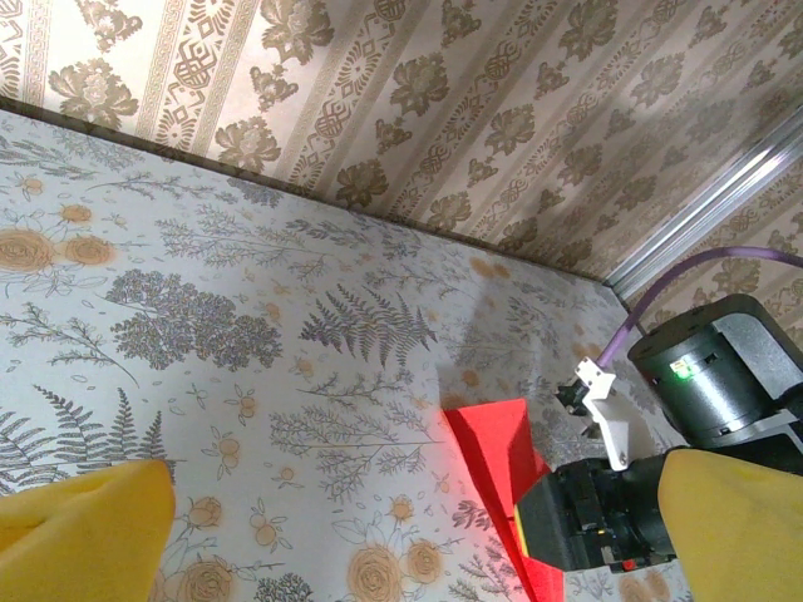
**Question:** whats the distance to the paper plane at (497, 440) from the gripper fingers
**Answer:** About 34.6 cm

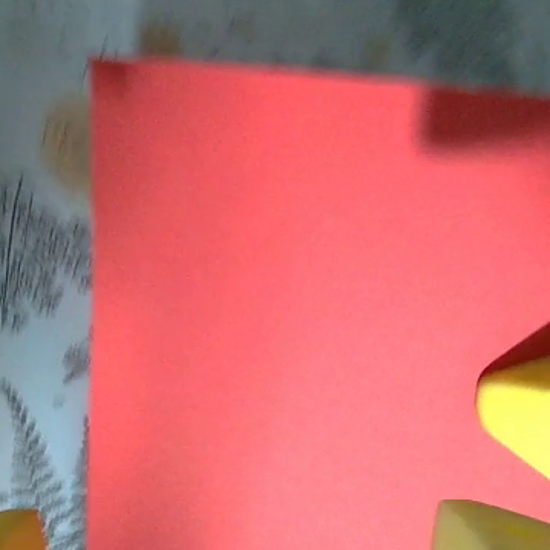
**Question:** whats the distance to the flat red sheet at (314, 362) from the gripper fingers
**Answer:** About 7.6 cm

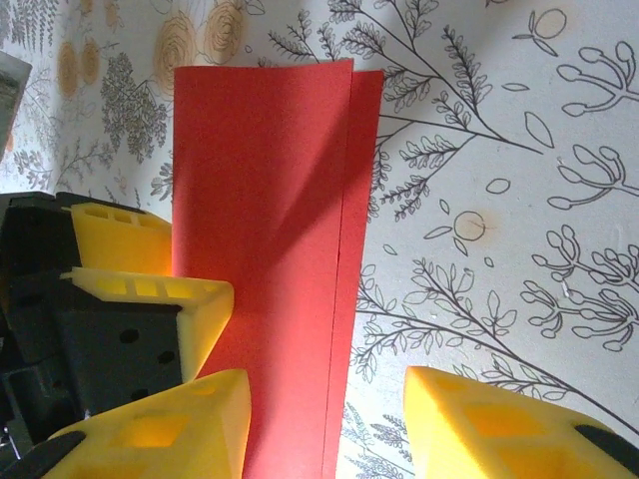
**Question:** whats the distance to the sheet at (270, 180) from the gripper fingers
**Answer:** About 8.8 cm

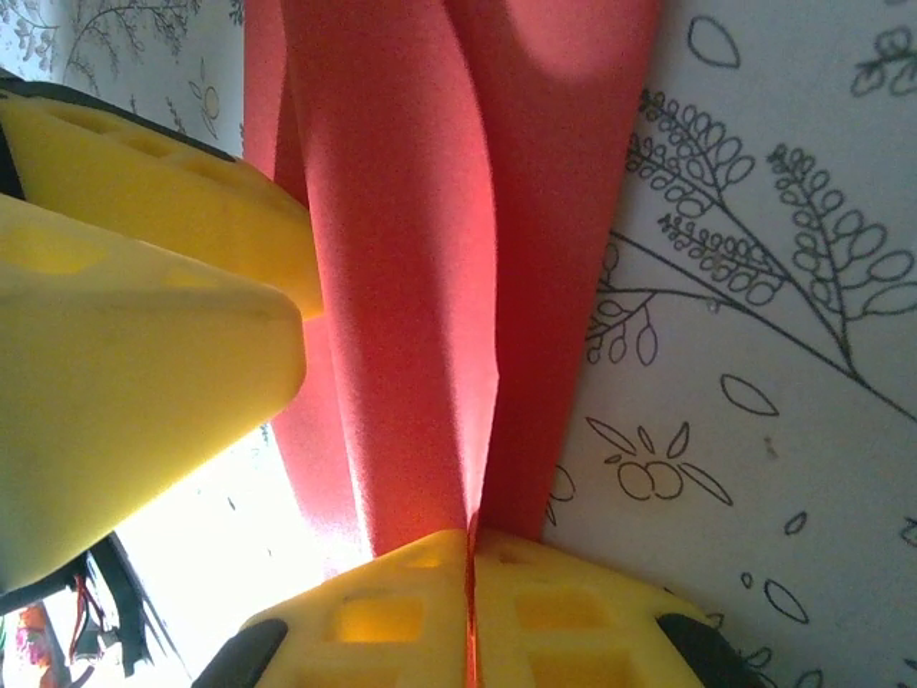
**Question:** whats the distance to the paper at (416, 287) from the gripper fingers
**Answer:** About 4.6 cm

